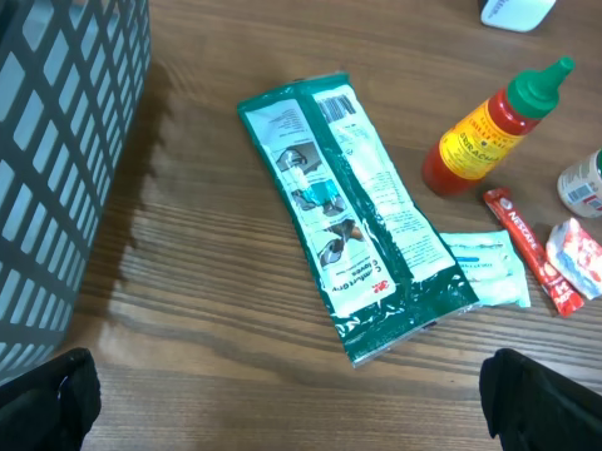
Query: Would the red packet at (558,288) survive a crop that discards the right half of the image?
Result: No
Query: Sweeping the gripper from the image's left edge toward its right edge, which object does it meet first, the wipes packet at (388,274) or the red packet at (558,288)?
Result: The wipes packet
